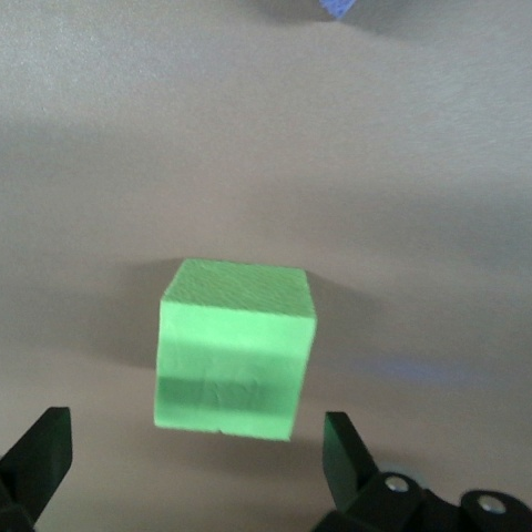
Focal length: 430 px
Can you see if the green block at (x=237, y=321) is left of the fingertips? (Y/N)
N
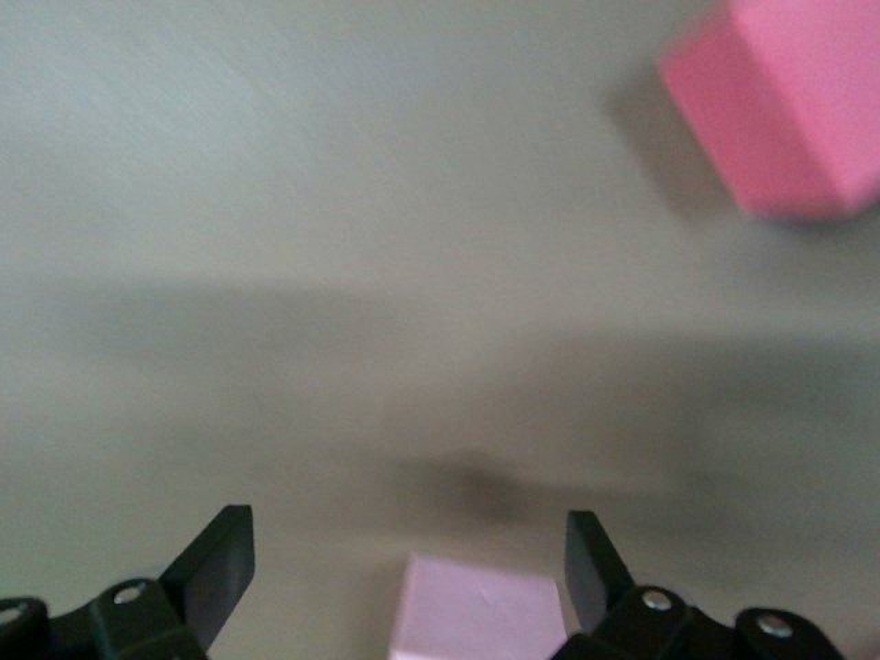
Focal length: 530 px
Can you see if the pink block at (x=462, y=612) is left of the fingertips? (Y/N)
N
